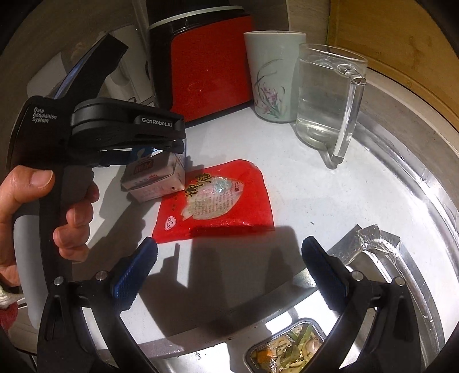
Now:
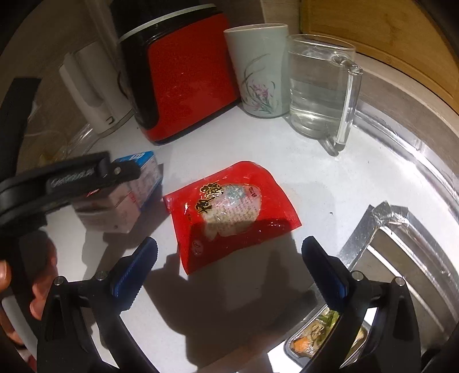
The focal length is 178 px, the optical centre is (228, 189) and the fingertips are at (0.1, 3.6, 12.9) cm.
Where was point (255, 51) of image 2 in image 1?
[269, 55]
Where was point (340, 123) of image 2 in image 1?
[339, 134]
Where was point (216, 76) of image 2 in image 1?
[232, 74]
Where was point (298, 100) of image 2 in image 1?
[304, 108]
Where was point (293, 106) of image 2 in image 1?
[299, 114]
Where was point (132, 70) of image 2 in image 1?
[156, 57]
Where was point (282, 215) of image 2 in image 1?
[256, 213]
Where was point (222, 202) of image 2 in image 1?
[207, 190]
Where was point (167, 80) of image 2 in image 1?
[186, 71]
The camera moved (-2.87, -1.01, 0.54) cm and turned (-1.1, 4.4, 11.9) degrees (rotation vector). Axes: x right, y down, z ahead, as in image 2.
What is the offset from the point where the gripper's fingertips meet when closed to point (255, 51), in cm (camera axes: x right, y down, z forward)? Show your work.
Same point in image 1: (269, 55)
Lens distortion: too large to triangulate
Depth ≈ 15.2 cm
Right of the camera ≈ 3.0 cm
Down from the camera ≈ -15.4 cm
Offset = (right, down, depth) - fingertips = (3.0, -15.4, 15.2) - (0.1, 3.6, 12.9) = (2.9, -19.0, 2.3) cm
Between the fingers? no
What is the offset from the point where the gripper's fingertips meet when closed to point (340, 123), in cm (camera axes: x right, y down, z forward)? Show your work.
Same point in image 1: (339, 134)
Lens distortion: too large to triangulate
Depth ≈ 15.9 cm
Right of the camera ≈ 12.4 cm
Down from the camera ≈ -7.3 cm
Offset = (right, down, depth) - fingertips = (12.4, -7.3, 15.9) - (0.1, 3.6, 12.9) = (12.3, -10.9, 3.0) cm
Between the fingers? no
